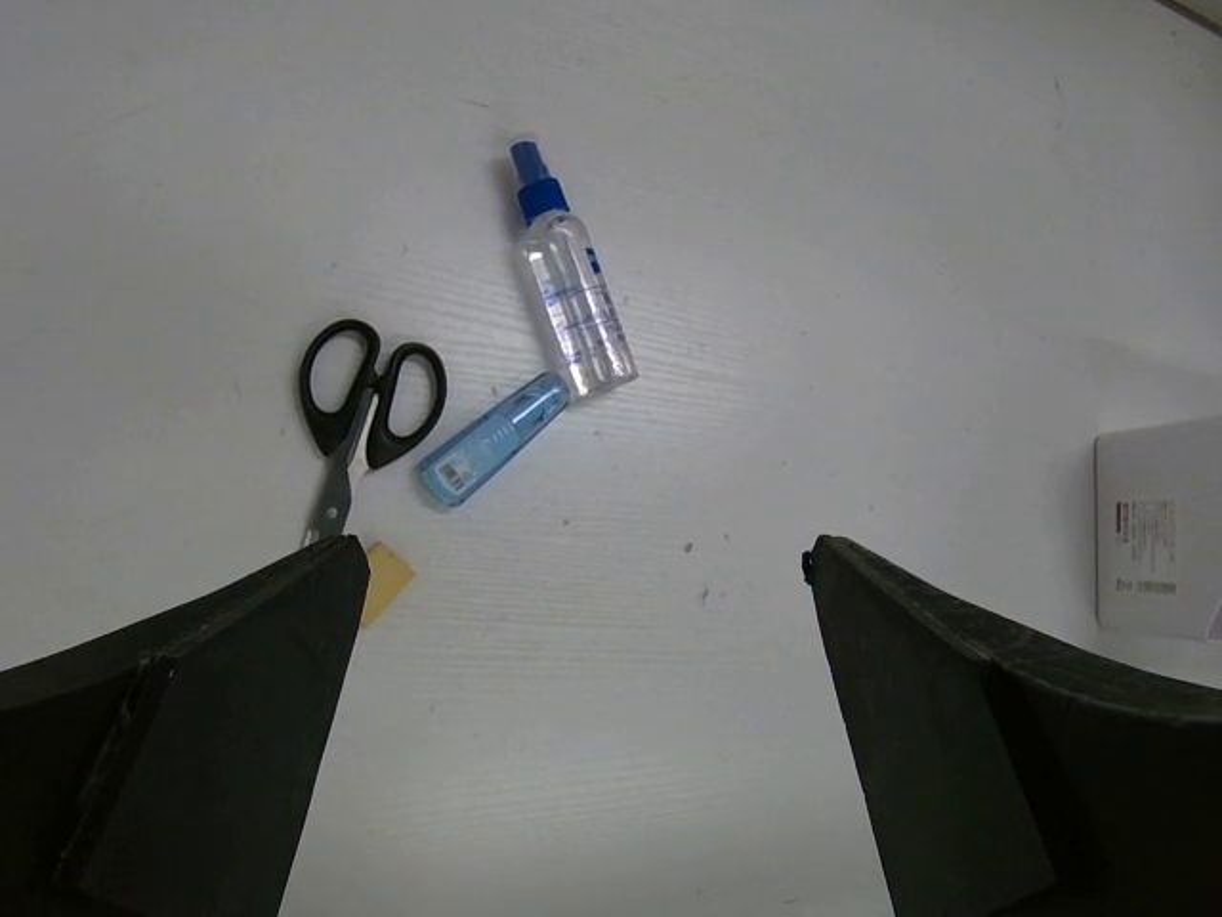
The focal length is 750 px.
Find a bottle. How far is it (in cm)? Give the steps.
Pixel: (566, 281)
Edges: (517, 142), (605, 391)
Size in pixels = sqrt((605 - 517)^2 + (391 - 142)^2) = 264 px
Actual size ≈ 12.8 cm
Distance = focal length * actual size / size in pixels = 750 * 12.8 / 264 = 36.4 cm
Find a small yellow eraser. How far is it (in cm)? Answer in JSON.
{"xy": [392, 574], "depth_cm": 32.9}
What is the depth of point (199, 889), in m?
0.092
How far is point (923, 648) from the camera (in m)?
0.097
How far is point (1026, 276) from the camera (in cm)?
52.8
